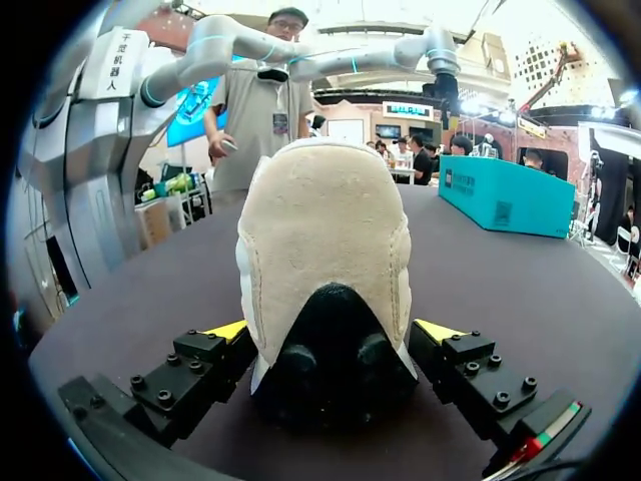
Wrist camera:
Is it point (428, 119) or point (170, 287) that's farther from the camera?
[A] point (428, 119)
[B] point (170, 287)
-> A
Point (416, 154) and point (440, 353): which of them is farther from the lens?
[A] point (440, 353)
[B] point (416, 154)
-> B
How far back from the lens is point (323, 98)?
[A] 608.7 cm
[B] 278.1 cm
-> A
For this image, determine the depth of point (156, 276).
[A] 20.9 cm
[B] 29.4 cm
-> A
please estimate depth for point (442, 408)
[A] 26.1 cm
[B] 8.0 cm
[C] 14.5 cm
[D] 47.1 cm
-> B
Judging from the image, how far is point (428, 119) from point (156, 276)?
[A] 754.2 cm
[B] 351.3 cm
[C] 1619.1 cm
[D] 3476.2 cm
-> A
